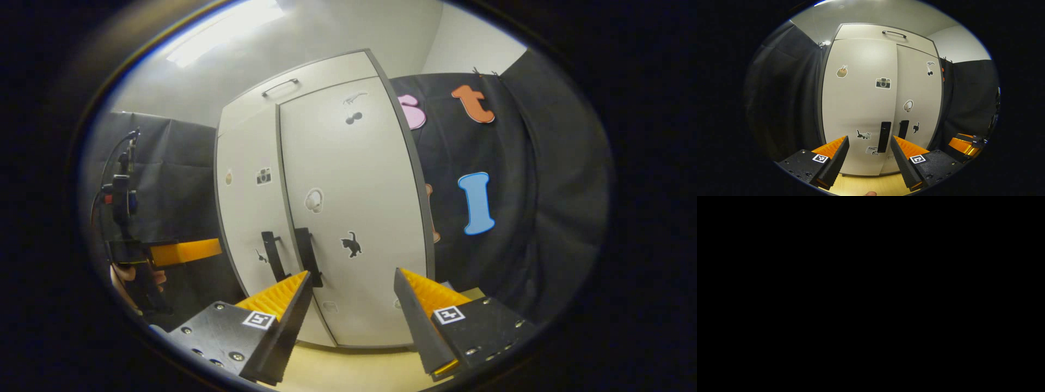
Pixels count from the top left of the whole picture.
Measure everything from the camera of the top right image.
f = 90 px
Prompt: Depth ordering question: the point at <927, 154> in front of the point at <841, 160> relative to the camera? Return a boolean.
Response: True

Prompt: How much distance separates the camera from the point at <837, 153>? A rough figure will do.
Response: Around 8 cm.

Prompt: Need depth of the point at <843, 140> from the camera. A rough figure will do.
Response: Somewhere near 12 cm.

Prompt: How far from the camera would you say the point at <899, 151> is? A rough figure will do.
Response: Looks like 9 cm.

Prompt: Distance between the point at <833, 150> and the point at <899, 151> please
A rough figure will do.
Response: I get 9 cm.

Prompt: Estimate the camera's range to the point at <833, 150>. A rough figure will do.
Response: 9 cm.

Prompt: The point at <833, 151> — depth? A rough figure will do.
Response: About 9 cm.

